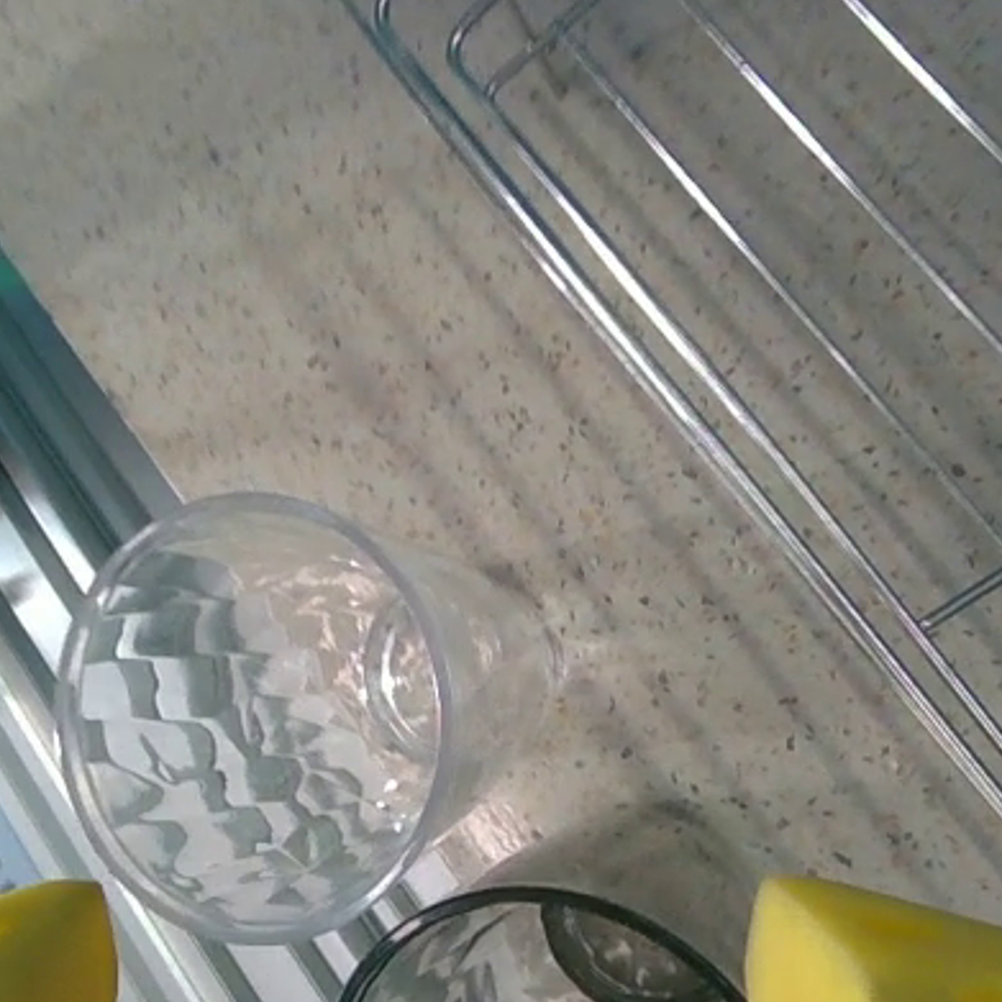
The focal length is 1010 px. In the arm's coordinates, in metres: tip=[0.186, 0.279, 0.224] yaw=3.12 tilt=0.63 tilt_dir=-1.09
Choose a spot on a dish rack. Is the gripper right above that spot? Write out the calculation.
Dish rack: at (880, 193)
Spot straight below the gripper: (668, 728)
Offset right in the image: about 0.064 m
Offset up in the image: about 0.150 m
Image right, in the arm's axes = (cos(yaw), sin(yaw)) = (cos(3.12), sin(3.12)) = (-1.000, 0.022)
Image up, in the arm's axes = (-sin(yaw), cos(yaw)) = (-0.022, -1.000)
Move = offset right * image right + offset up * image up = 0.064 * (-1.000, 0.022) + 0.150 * (-0.022, -1.000) = (-0.067, -0.149) m
New position = tip + move = (0.186, 0.279) + (-0.067, -0.149) = (0.119, 0.130) m
Length of the move = sqrt((-0.067)^2 + (-0.149)^2) = 0.163 m
Lined up (within 0.02 m)? 0.163 >= 0.02, so no
